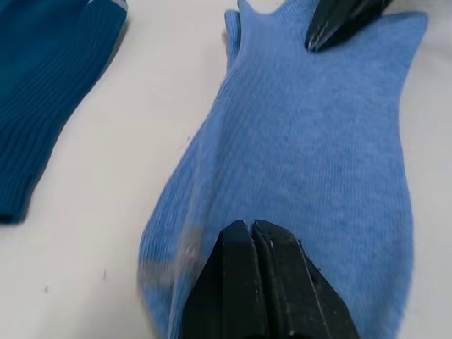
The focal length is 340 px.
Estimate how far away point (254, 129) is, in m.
0.128
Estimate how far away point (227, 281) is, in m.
0.065
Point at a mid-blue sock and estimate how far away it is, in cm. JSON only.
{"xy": [294, 148], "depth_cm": 12.4}
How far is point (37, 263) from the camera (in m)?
0.104
